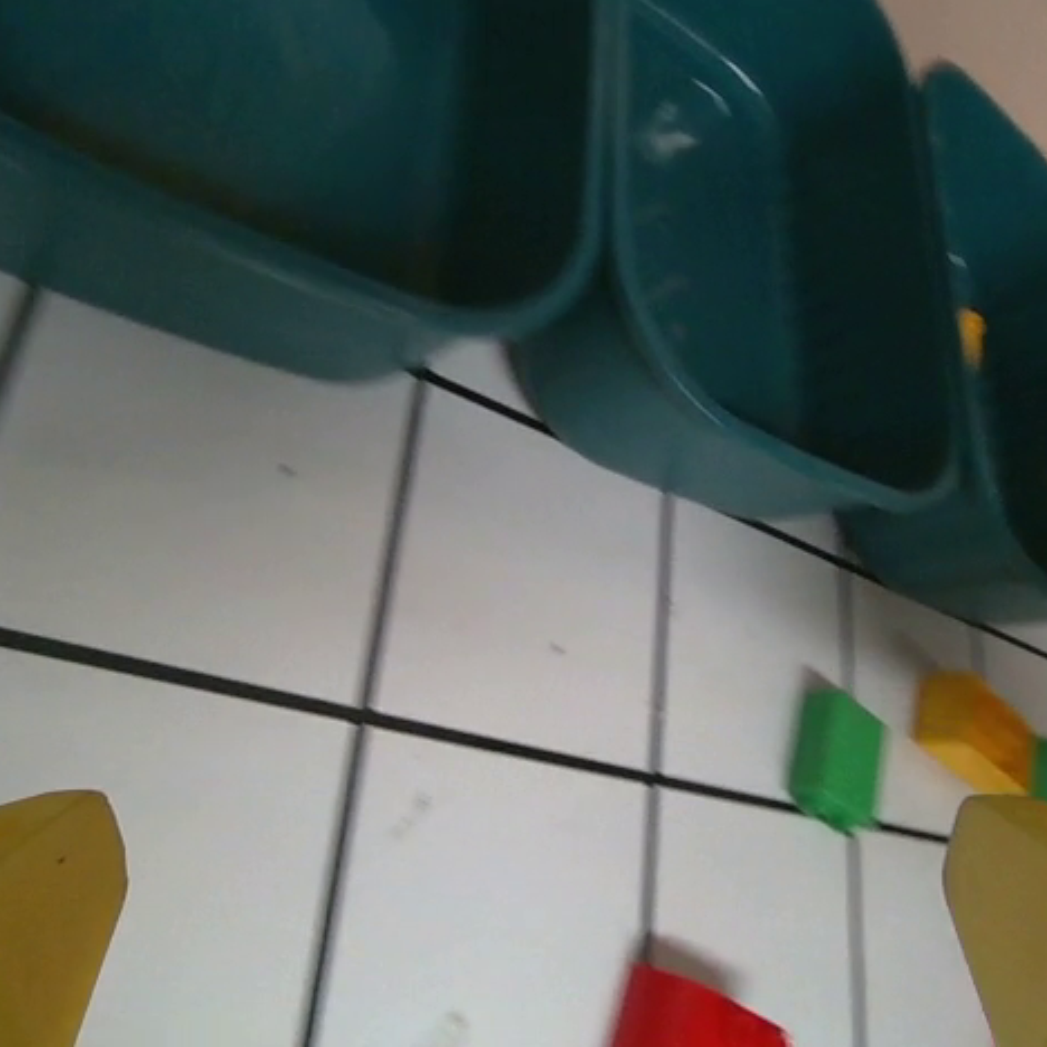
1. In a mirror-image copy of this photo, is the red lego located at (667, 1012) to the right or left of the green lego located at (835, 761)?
right
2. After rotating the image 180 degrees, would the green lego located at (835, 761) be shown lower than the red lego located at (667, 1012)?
yes
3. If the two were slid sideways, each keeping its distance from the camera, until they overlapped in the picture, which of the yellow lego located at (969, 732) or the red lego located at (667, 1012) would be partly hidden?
the yellow lego
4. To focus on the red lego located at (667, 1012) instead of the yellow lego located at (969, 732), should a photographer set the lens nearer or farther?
nearer
